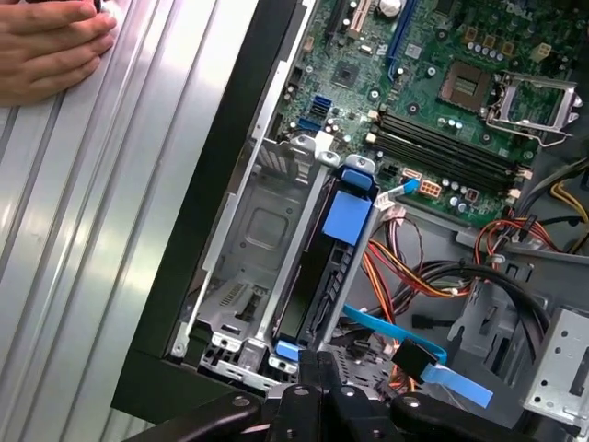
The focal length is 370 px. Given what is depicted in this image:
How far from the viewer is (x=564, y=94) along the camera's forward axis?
0.323 metres

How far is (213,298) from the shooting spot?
0.259 meters

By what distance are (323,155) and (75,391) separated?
366 mm

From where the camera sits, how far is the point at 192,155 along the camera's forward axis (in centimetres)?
36.6

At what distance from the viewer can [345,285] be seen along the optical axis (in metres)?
0.219

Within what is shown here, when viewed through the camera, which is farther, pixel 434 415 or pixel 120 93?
pixel 120 93

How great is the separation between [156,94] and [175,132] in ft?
0.139

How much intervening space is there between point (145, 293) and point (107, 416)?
0.448 ft

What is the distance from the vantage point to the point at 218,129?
0.626ft

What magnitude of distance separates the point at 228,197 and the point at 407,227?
0.715 feet

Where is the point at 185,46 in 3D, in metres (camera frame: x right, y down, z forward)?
(-0.110, -0.181, 0.364)

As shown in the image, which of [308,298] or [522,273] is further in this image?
[522,273]

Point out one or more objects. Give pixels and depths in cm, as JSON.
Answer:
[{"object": "drive cage", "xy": [248, 229], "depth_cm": 36.3}, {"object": "motherboard", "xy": [432, 74], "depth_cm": 34.0}, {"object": "disk", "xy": [340, 277], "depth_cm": 21.9}]

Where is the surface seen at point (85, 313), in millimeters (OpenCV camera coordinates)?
(-216, 90, 372)

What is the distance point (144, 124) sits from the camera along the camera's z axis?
1.201ft

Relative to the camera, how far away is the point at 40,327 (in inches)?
14.65

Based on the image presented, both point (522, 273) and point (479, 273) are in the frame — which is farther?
point (522, 273)

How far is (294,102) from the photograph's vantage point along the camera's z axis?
1.135 ft
